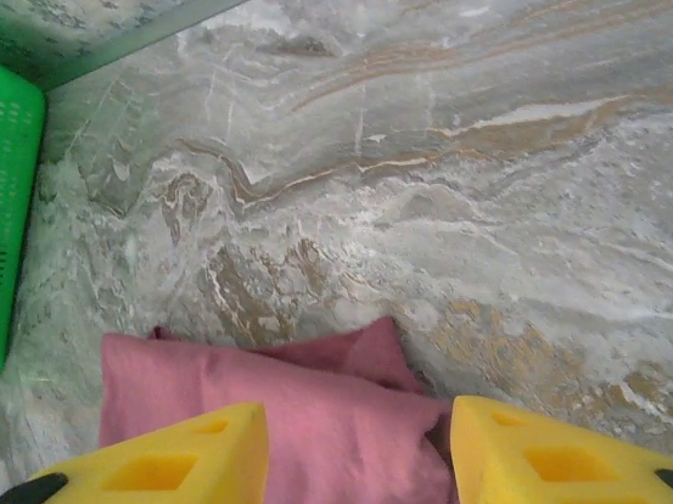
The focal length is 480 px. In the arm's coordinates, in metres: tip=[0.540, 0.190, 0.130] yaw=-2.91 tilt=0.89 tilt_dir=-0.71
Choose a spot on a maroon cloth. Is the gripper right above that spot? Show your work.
Maroon cloth: pixel (357, 466)
Going straight down, the gripper lands at: (526, 388)
Gap right in the picture ≈ -0.054 m
Gap up in the picture ≈ -0.027 m
Picture right, in the arm's axes = (cos(yaw), sin(yaw)) = (cos(-2.91), sin(-2.91)) = (-0.973, -0.230)
Picture up, in the arm's axes = (-sin(yaw), cos(yaw)) = (0.230, -0.973)
Move = gap right · picture right + gap up · picture up = -0.054 · (-0.973, -0.230) + (-0.027) · (0.230, -0.973) = (0.046, 0.039) m
Goal = tip + move = (0.540, 0.190) + (0.046, 0.039) = (0.586, 0.229) m
Length of the move = √(0.046² + 0.039²) = 0.060 m
Lined up (within 0.02 m)? 0.060 ≥ 0.02, so no
